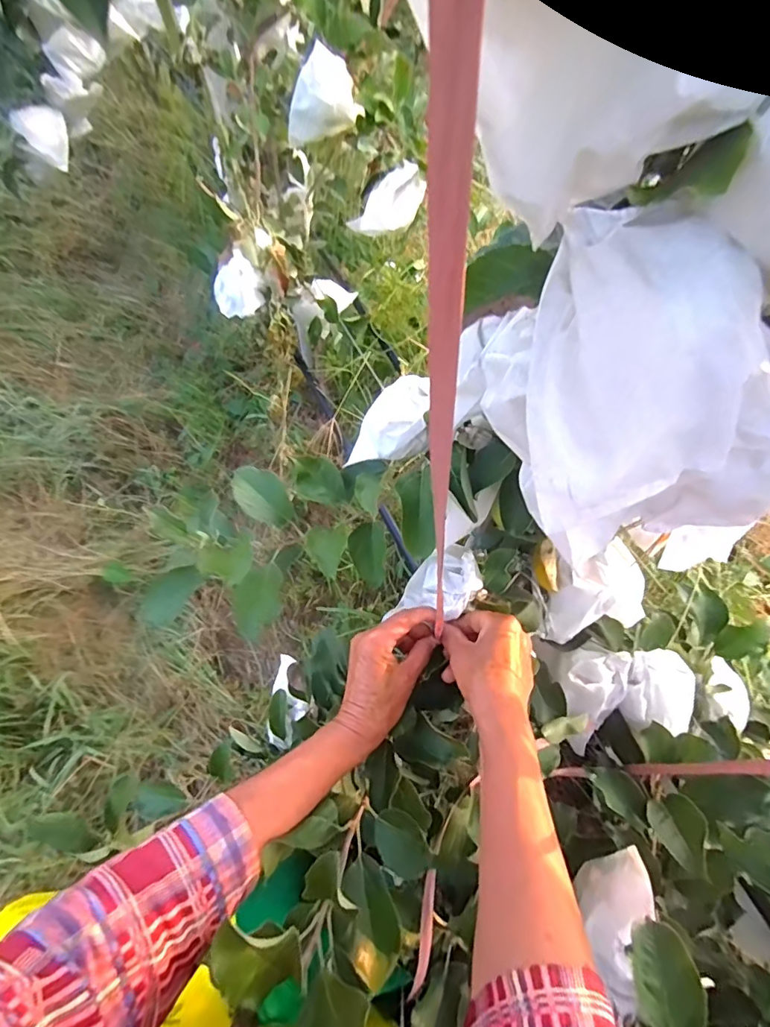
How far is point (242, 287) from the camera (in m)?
0.86
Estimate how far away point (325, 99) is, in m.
0.73
